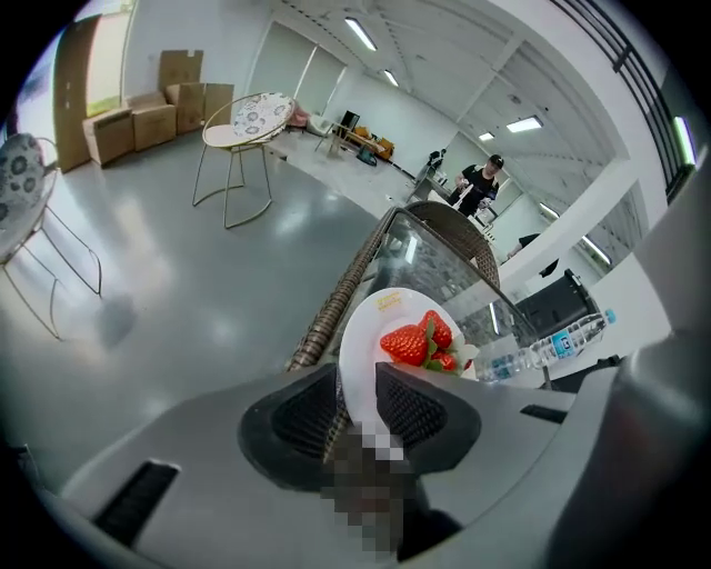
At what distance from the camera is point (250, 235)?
34.25 inches

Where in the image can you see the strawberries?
(419, 341)

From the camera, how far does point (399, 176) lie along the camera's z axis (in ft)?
14.147

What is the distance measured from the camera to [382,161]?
4598mm

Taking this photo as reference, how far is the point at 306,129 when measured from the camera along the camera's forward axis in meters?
3.401

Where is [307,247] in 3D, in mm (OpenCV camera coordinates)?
(-305, -217, 999)

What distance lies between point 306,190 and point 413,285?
4.908 ft

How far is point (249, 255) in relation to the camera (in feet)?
2.633

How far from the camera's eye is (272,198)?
1121 mm

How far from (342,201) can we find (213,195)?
1080 millimetres

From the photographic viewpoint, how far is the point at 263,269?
0.798 m

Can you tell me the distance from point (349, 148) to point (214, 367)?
17.280 ft

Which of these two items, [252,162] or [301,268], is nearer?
[301,268]

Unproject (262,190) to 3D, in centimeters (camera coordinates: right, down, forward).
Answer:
(-74.1, -72.6, 112.6)

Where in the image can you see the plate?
[371, 339]

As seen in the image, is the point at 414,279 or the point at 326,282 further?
the point at 326,282

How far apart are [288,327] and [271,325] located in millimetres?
74

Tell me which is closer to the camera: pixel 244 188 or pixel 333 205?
pixel 244 188

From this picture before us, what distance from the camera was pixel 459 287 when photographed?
27.2cm
